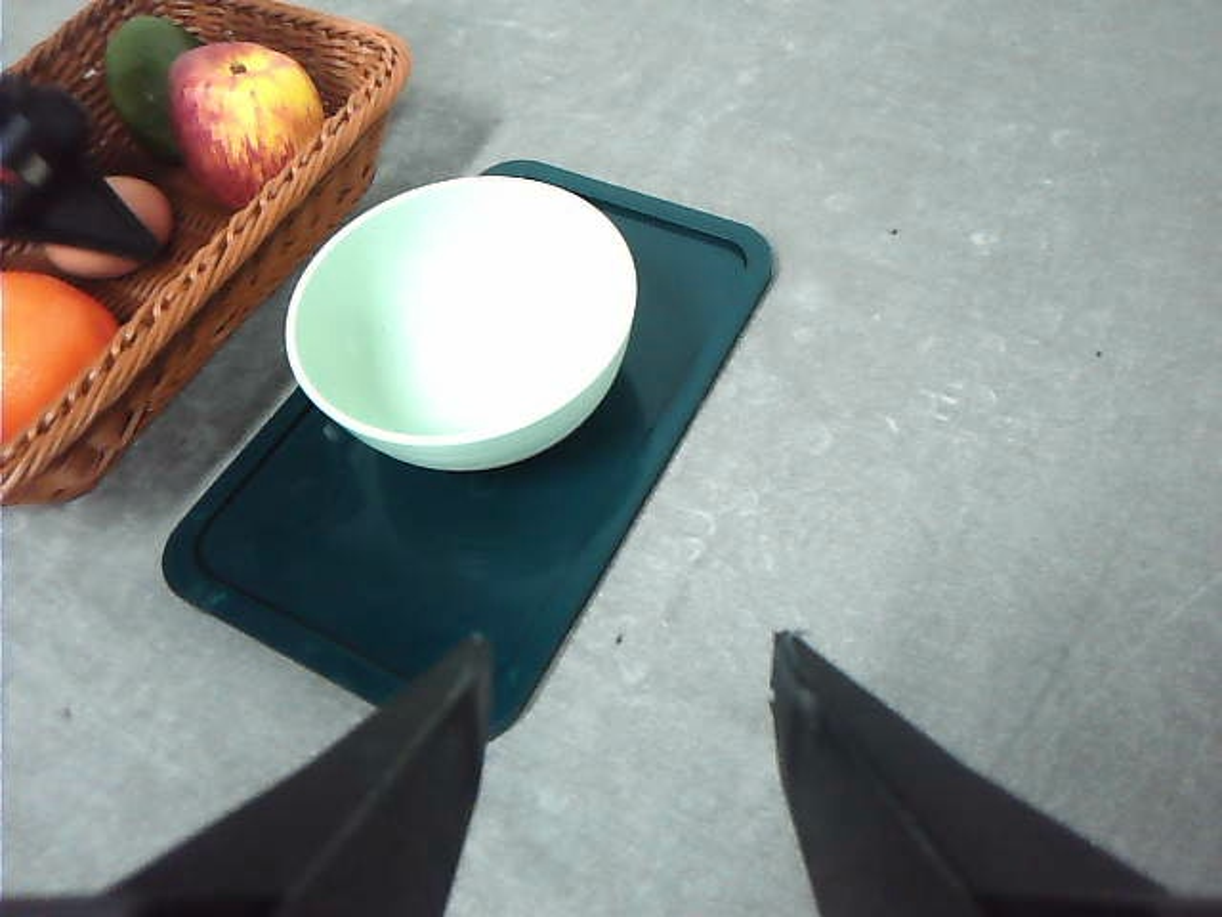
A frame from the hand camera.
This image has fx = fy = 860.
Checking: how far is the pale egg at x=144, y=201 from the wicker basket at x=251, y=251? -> approx. 8.2 cm
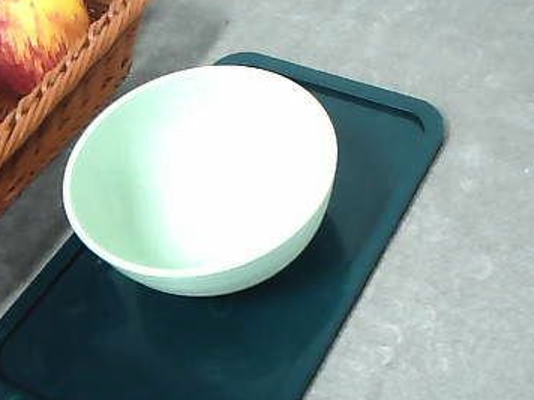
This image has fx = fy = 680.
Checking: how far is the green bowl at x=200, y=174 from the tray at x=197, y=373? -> approx. 11.6 cm
